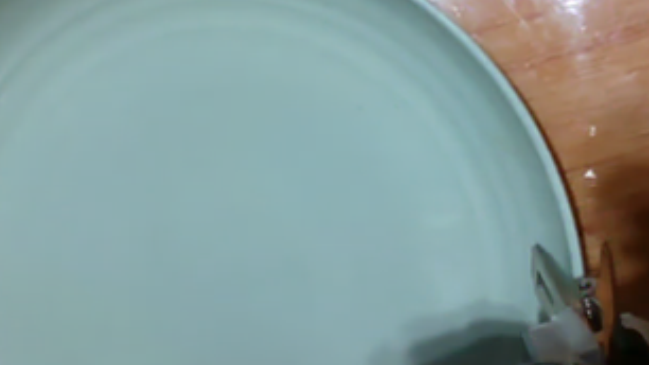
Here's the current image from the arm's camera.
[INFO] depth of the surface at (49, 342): 29.5 cm
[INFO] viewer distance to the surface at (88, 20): 27.3 cm
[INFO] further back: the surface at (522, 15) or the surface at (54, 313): the surface at (54, 313)
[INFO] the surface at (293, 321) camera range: 27.7 cm
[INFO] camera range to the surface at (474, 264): 25.9 cm
